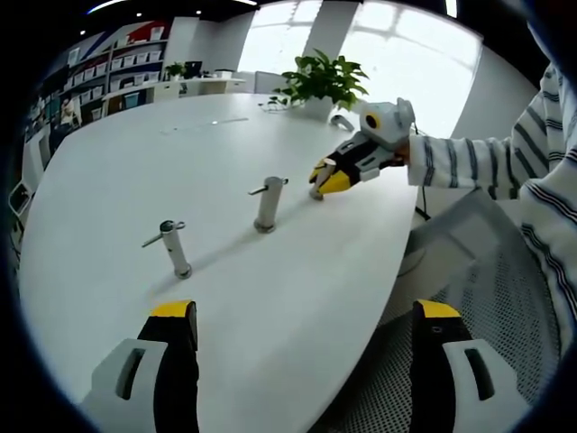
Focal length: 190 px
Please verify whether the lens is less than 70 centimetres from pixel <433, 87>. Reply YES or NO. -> NO.
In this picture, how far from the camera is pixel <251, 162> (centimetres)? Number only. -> 33.9
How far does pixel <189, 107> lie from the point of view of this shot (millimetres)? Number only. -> 572
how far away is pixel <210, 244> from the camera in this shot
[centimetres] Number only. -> 19.0
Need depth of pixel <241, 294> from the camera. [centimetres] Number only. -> 16.1
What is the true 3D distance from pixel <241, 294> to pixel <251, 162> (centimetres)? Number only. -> 25.3
